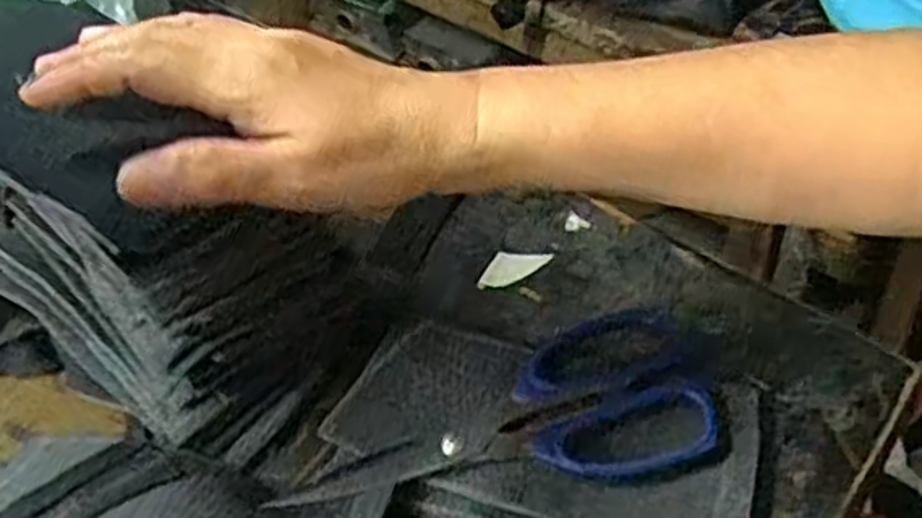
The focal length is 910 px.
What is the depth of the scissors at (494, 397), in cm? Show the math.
Edges: (268, 504), (713, 347)
Actual size across the view ≈ 20.5 cm
Apparent size = √((713 − 268)² + (504 − 347)²) = 472 px
Distance = focal length × actual size / apparent size = 910 × 20.5 / 472 = 39.5 cm
